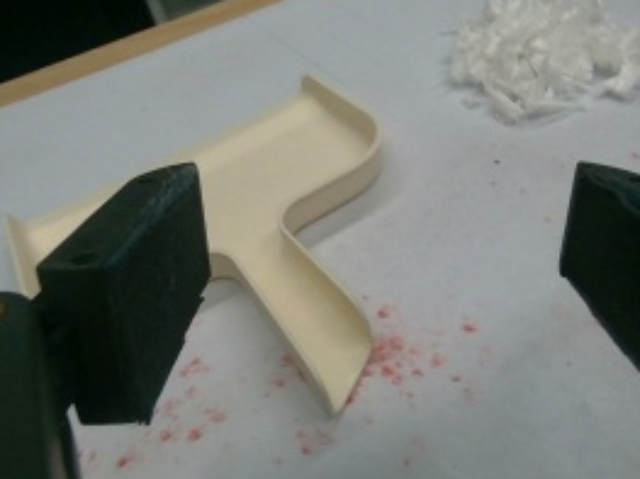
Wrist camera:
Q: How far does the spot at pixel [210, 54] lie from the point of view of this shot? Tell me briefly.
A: Looks like 15 inches.
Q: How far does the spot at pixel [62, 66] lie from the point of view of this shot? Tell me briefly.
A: Looks like 18 inches.
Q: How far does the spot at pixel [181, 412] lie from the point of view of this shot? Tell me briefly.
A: Looks like 7 inches.
